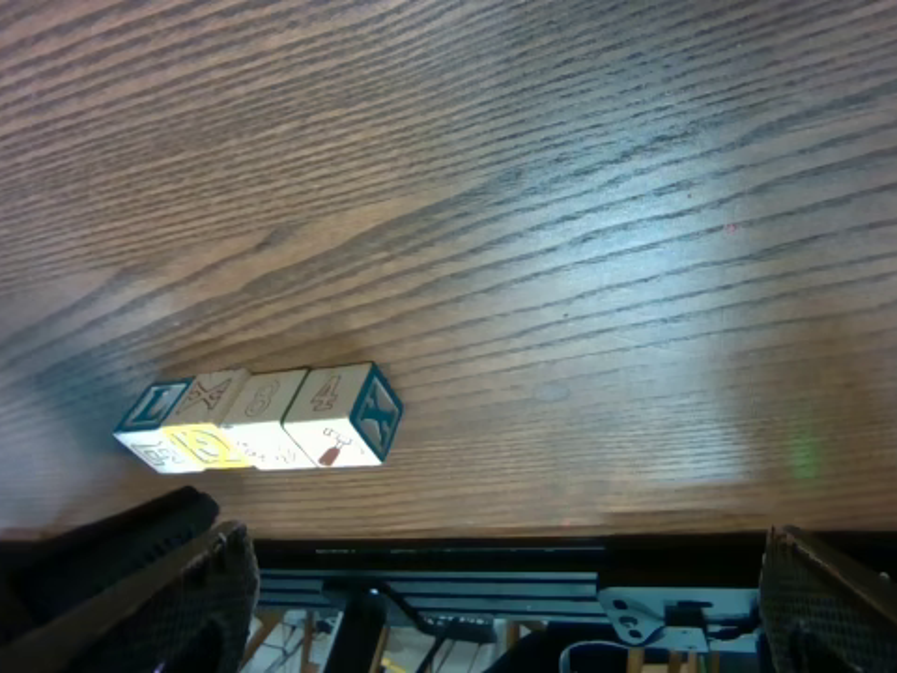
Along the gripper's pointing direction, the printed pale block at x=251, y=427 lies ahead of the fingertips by 129 mm.
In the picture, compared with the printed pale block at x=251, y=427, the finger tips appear lower.
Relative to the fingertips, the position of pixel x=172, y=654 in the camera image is lower.
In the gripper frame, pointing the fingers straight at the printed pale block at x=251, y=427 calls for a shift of 101 mm to the left and 61 mm down.
